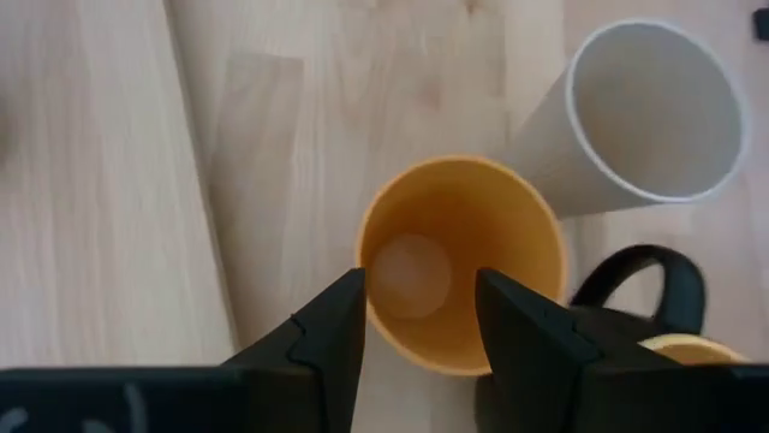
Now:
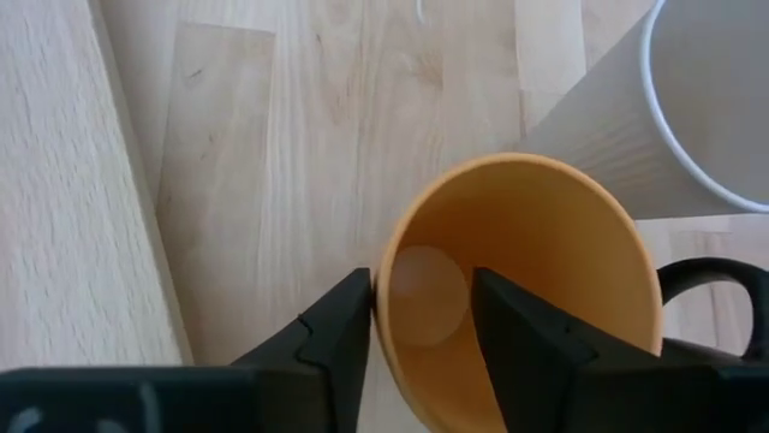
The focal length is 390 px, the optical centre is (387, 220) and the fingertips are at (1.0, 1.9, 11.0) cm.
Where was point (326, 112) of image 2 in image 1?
[342, 124]
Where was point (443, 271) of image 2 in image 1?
[432, 256]
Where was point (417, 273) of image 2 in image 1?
[409, 254]
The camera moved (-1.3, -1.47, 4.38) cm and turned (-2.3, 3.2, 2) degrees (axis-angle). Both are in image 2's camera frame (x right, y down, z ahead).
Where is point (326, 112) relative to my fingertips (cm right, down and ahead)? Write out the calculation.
In image 1: (342, 124)
Lens distortion: small, but the shift is too small to rely on once the turn is undone
Depth by eye ≈ 20.8 cm
Right of the camera = (x - centre x) · depth / focal length = (326 - 387) · 20.8 / 390 = -3.3 cm
Down from the camera = (y - centre y) · depth / focal length = (112 - 220) · 20.8 / 390 = -5.8 cm
From the fingertips = (right, down, depth) - fingertips = (-3.3, -5.8, 20.8) - (1.0, 1.9, 11.0) = (-4.3, -7.7, 9.8) cm
Between the fingers? no
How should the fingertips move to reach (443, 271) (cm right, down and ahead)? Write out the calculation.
In image 1: (432, 256)
Lens distortion: small
Without the rotation = (432, 256) rotated by (2.3, -3.2, -2) degrees = (411, 239)
Disparity in x = 411 - 443 = -32 px
Pixels from centre = 411 - 387 = 24 px
Depth = (focal length · move right - pixels from centre · move ahead) / disparity = (390 · (-1.3) - 24 · 4.38) / (-32) = (-507 - 105.12) / (-32) = -612.12 / (-32) = 19.1 cm
Right of the camera = (x - centre x) · depth / focal length = (443 - 387) · 19.1 / 390 = 2.7 cm
Down from the camera = (y - centre y) · depth / focal length = (271 - 220) · 19.1 / 390 = 2.5 cm
From the fingertips = (right, down, depth) - fingertips = (2.7, 2.5, 19.1) - (1.0, 1.9, 11.0) = (1.7, 0.6, 8.1) cm
Between the fingers? no
